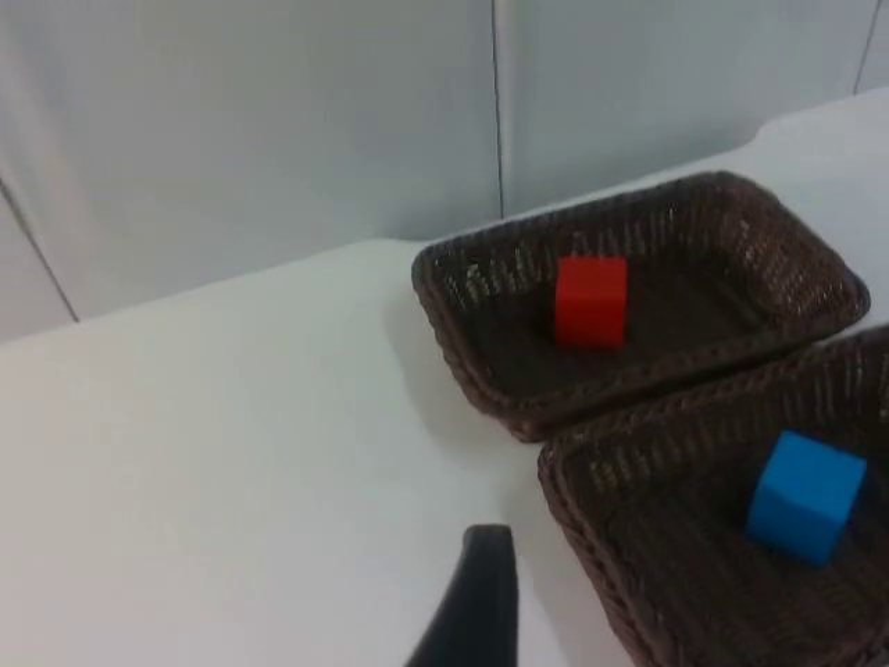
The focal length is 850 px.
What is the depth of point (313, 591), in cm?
53.7
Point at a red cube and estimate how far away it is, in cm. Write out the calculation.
Pixel: (591, 288)
Endpoints: (588, 345), (593, 258)
Apparent size = √((593 − 588)² + (345 − 258)²) = 87 px
Actual size ≈ 6.5 cm
Depth = focal length × actual size ÷ apparent size = 850 × 6.5 ÷ 87 = 63.5 cm
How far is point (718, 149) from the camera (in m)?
0.89
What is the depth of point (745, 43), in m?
0.81
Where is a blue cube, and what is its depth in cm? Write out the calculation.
Pixel: (810, 482)
Endpoints: (783, 549), (825, 445)
Apparent size = √((825 − 783)² + (549 − 445)²) = 112 px
Actual size ≈ 6.7 cm
Depth = focal length × actual size ÷ apparent size = 850 × 6.7 ÷ 112 = 50.8 cm
